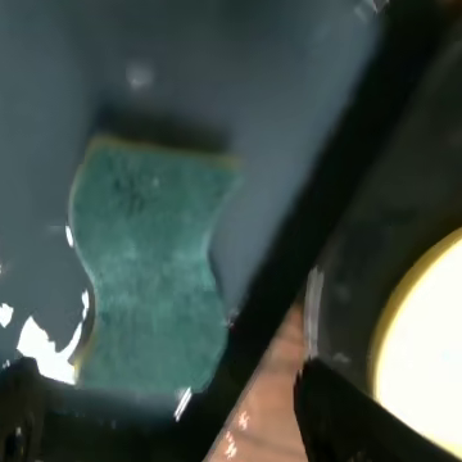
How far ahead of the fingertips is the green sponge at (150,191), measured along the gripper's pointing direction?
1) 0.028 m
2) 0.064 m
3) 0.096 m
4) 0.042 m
3) 0.096 m
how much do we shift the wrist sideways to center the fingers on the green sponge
left: 0.009 m
